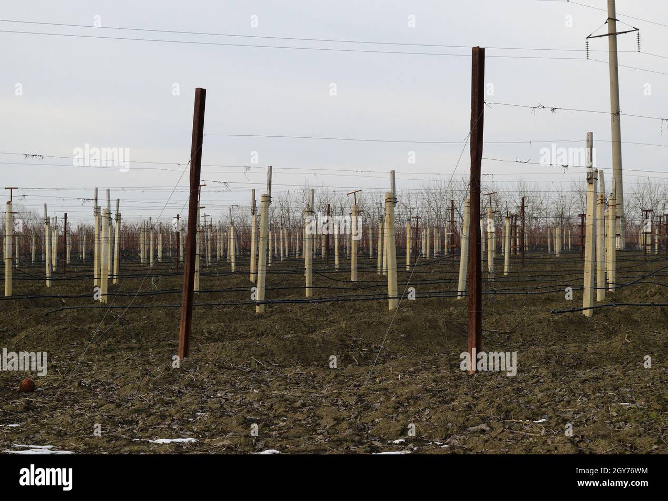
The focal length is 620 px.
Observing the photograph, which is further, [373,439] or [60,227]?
[60,227]

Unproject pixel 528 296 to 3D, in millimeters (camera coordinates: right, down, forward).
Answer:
(4526, 1068, 14463)

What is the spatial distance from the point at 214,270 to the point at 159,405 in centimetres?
1699

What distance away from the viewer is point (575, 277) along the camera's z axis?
18300mm

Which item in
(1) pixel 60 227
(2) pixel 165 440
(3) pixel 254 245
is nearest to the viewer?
(2) pixel 165 440

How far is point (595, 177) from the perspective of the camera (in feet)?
34.4

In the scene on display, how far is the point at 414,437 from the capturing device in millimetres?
5426

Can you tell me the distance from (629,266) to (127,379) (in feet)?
53.2

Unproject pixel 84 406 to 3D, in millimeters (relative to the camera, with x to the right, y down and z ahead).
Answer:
(-2677, 1670, 6651)

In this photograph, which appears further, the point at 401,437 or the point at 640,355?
the point at 640,355

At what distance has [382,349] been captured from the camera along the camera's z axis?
9.73m

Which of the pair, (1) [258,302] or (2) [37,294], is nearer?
(1) [258,302]

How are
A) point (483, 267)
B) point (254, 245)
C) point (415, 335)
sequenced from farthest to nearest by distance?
1. point (483, 267)
2. point (254, 245)
3. point (415, 335)

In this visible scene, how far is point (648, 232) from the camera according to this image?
79.0 feet

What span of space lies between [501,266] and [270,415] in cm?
1830

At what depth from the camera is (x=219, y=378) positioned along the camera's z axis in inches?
310

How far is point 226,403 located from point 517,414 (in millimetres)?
3036

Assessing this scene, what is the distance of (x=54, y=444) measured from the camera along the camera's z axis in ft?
17.3

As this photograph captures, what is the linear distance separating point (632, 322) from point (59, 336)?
987 cm

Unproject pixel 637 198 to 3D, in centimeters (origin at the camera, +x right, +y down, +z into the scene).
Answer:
(2413, -414, 4932)

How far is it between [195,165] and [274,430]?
4.26 meters

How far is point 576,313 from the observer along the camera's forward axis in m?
11.2
